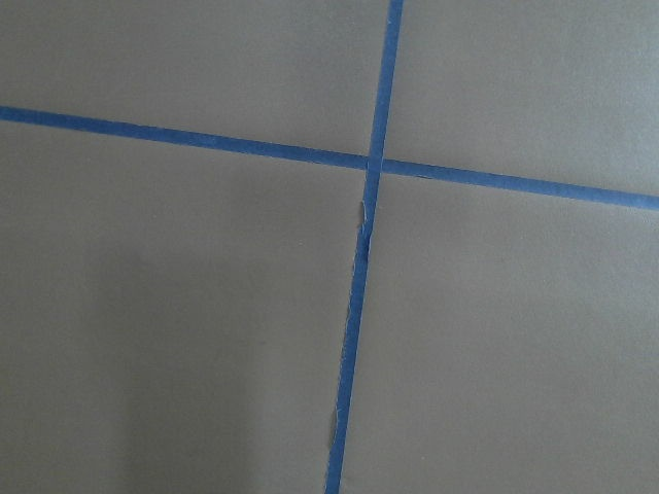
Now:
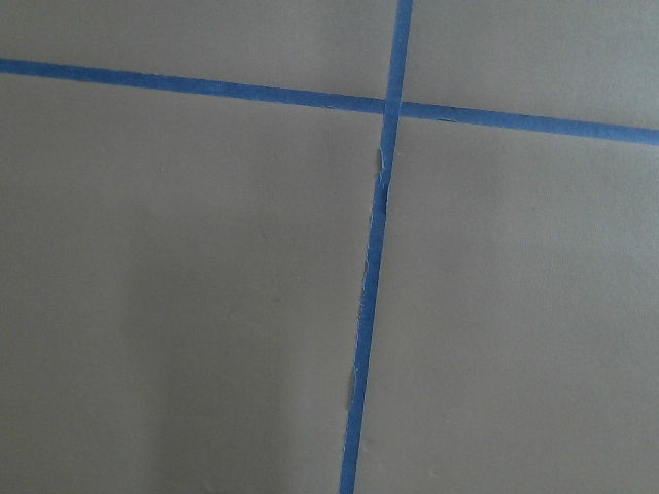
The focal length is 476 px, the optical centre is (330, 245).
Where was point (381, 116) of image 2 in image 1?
[364, 172]
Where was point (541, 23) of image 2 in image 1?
[509, 91]
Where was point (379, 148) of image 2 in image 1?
[362, 201]
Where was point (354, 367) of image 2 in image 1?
[336, 408]
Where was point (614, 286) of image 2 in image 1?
[574, 332]
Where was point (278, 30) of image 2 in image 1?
[269, 89]
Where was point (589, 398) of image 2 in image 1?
[553, 436]
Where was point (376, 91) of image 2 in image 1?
[359, 148]
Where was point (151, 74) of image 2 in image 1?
[147, 126]
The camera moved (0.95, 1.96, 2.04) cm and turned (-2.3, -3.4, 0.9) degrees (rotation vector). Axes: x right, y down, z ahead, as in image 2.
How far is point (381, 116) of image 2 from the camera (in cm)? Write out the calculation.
Same point in image 1: (364, 172)
Lens distortion: small
Corrected for the turn = (364, 172) rotated by (2.3, 3.4, -0.9) degrees = (392, 151)
Parallax in y = 151 - 116 = 35 px
Pixels from centre = 151 - 245 = -94 px
Depth = (focal length * move down - pixels from centre * move ahead) / parallax = (476 * 1.96 - (-94) * 2.04) / 35 = (932.96 - (-191.76)) / 35 = 1124.72 / 35 = 32.1 cm
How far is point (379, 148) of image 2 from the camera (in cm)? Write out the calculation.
Same point in image 1: (362, 201)
Lens distortion: small
Corrected for the turn = (362, 201) rotated by (2.3, 3.4, -0.9) degrees = (390, 181)
Parallax in y = 181 - 148 = 33 px
Pixels from centre = 181 - 245 = -64 px
Depth = (focal length * move down - pixels from centre * move ahead) / parallax = (476 * 1.96 - (-64) * 2.04) / 33 = (932.96 - (-130.56)) / 33 = 1063.52 / 33 = 32.2 cm
